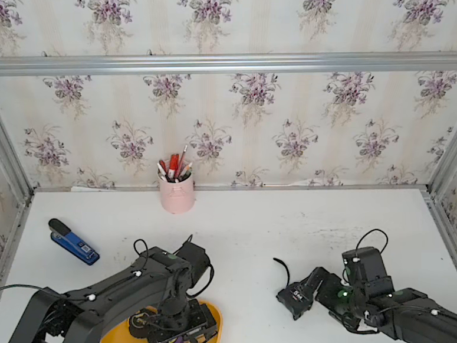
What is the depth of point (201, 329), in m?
0.81
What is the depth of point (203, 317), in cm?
81.7
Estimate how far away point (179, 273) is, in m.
0.68
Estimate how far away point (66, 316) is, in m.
0.52
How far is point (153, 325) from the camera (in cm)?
82.3
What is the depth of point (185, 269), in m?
0.69
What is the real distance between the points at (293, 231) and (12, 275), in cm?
71.7
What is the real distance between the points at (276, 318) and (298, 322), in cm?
4.9
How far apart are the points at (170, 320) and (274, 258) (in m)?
0.39
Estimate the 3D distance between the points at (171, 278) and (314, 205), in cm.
68.0
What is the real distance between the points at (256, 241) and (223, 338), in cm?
27.8
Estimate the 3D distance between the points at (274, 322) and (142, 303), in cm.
44.1
